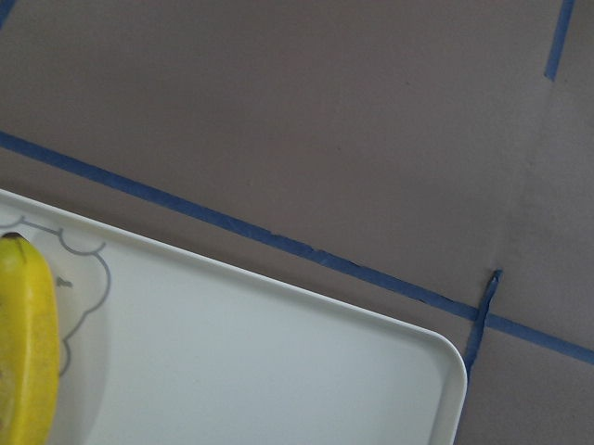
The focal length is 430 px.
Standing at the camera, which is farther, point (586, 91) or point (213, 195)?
point (586, 91)

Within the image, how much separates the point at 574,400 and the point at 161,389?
0.976ft

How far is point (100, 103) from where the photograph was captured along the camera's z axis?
30.1 centimetres

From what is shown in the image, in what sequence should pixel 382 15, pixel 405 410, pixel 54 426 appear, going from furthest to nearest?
pixel 382 15, pixel 405 410, pixel 54 426

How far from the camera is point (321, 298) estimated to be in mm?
295

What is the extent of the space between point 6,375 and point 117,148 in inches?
6.04

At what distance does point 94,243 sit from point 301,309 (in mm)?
145

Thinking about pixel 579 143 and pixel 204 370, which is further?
pixel 579 143

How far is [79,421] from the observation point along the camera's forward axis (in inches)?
10.59

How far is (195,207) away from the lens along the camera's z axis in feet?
0.986

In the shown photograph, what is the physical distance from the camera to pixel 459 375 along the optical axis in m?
0.301

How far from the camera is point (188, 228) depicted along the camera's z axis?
298 millimetres

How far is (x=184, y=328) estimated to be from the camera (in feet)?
0.940

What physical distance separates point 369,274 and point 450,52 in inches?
7.52

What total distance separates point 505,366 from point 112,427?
0.273m

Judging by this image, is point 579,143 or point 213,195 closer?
point 213,195

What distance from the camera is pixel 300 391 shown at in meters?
0.291

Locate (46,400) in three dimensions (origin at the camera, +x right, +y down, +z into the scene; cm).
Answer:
(-14.0, 9.8, 24.0)

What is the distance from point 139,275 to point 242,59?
17.2 centimetres

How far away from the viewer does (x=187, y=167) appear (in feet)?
0.996

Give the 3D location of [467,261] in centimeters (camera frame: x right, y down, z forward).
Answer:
(12.7, 2.8, 32.2)

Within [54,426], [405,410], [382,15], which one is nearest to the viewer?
[54,426]

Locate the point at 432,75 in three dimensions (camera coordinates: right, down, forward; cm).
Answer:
(10.7, -11.8, 34.0)
